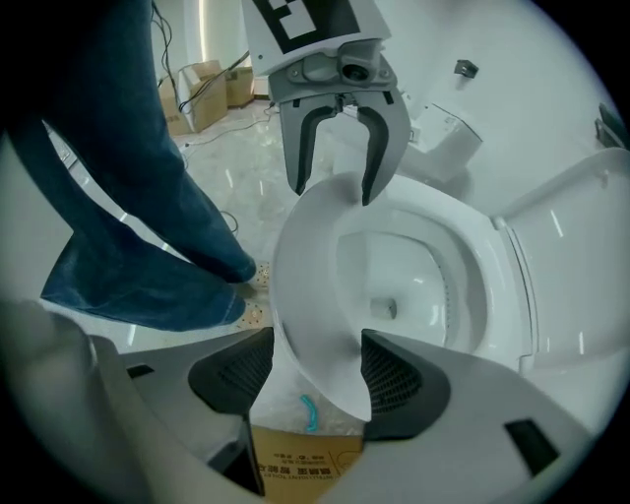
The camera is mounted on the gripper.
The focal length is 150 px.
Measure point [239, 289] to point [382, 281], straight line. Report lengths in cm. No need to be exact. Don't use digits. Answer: forty-six centimetres
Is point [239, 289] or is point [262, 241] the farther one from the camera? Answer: point [262, 241]
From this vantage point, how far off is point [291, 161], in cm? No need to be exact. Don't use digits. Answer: thirteen centimetres
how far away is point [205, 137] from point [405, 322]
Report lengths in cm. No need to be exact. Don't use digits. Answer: one hundred eighty-seven centimetres
